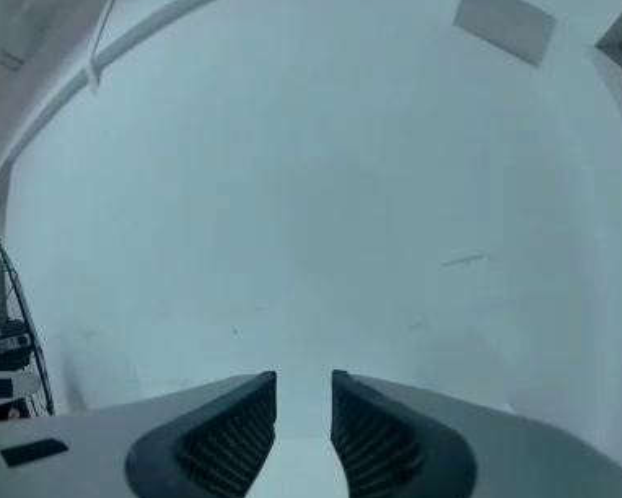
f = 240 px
[request] How far are the point at (323, 347) and the point at (80, 259) from each other?
A: 2.37 m B: 0.81 m C: 4.05 m D: 1.39 m
[reply] B: 0.81 m
[request] Looking at this photo, what's the depth of the point at (80, 259)?
A: 1.05 m B: 0.63 m C: 2.95 m D: 1.76 m
[reply] B: 0.63 m
[request] Distance of the point at (502, 388) from the lens?
A: 0.37 m B: 0.66 m C: 0.21 m
[reply] A: 0.37 m
[request] What is the direct line distance between the point at (326, 233) and the point at (453, 41)?
A: 1.14 m B: 2.29 m C: 4.59 m D: 0.57 m
[reply] D: 0.57 m
[request] I want to know how far the point at (503, 220) is from the camera.
A: 0.82 m B: 0.40 m
[reply] B: 0.40 m
[request] Estimate the distance that separates the point at (487, 57) and the point at (503, 220).
A: 0.41 m B: 0.80 m C: 3.11 m D: 1.58 m
[reply] A: 0.41 m
[request] From this vantage point, how far off is the point at (453, 41)?
A: 0.80 m B: 2.53 m C: 0.45 m D: 1.42 m
[reply] C: 0.45 m
